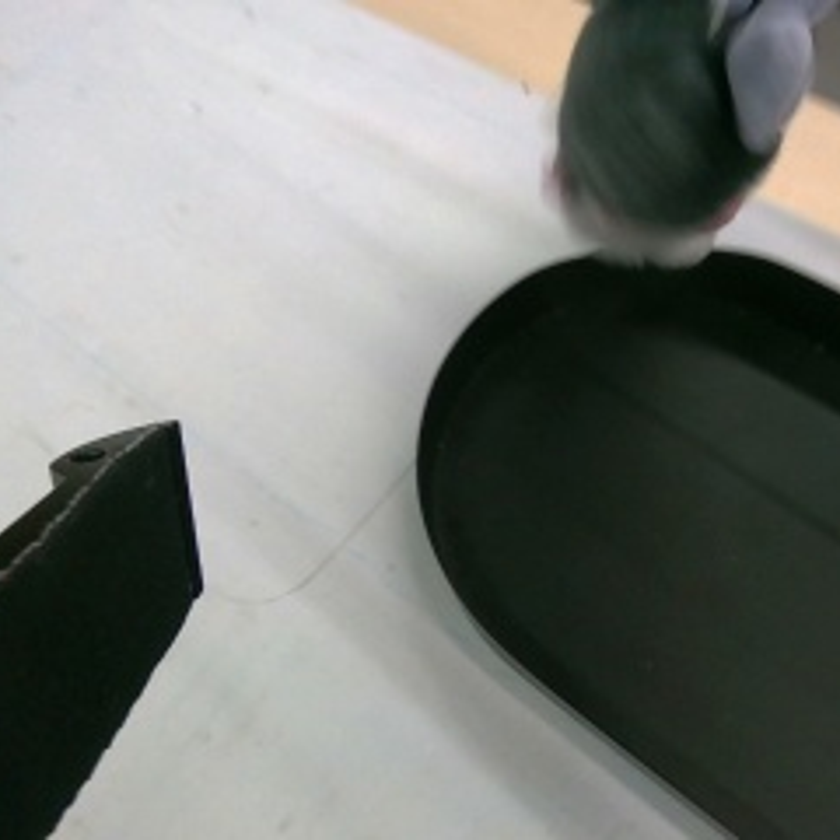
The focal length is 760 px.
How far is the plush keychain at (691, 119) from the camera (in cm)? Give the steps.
Physical size ≈ 4.8 cm
Endpoints: (568, 82), (779, 146)
Size in the image = √((779 − 568)² + (146 − 82)²) = 220 px
Distance from the camera = focal length × physical size / size in the image = 760 × 4.8 / 220 = 16.6 cm
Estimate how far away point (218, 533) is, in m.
0.253
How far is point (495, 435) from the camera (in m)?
0.261
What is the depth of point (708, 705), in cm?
21.9
